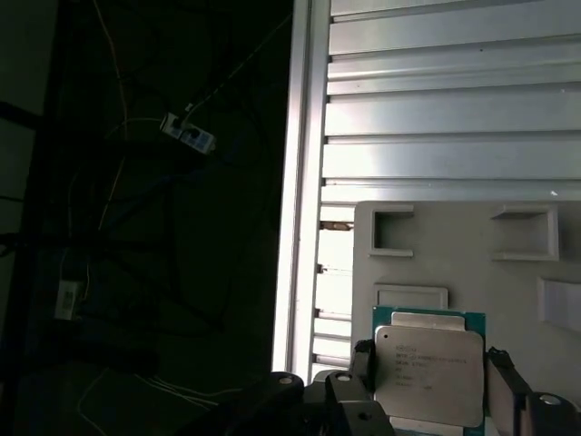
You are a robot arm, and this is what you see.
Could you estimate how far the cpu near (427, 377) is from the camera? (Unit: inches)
5.8 in
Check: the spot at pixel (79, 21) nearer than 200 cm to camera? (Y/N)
Y
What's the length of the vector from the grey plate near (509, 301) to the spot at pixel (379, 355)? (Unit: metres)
0.182 m
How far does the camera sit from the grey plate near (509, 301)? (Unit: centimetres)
27.6 cm
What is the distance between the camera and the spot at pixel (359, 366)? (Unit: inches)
5.5 in
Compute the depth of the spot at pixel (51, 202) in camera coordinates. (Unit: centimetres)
146.4 cm
